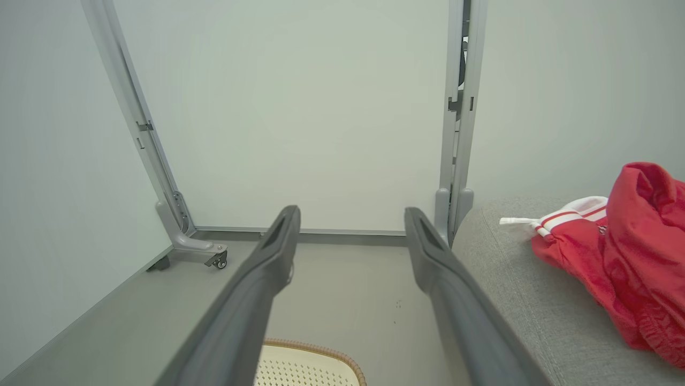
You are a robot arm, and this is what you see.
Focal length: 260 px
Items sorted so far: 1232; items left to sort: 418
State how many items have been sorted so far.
1232 items
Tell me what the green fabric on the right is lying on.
The fabric is red, not green; it's on a grey upholstered surface.
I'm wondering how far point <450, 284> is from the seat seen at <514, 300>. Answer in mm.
317
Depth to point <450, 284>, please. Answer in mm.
73
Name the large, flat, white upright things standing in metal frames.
Whiteboards or partition panels
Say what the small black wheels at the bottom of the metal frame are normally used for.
They let the frame be rolled across the floor.
